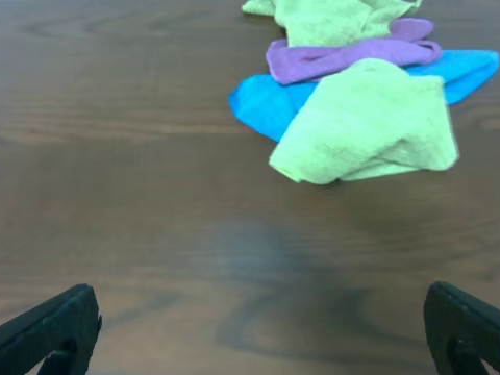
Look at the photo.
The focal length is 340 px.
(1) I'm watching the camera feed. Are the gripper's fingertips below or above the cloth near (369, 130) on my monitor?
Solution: Below
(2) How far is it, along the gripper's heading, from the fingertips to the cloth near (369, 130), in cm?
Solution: Roughly 20.8 centimetres
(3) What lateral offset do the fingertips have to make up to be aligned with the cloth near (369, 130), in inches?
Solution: 3.7 inches to the right
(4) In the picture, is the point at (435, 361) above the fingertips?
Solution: No
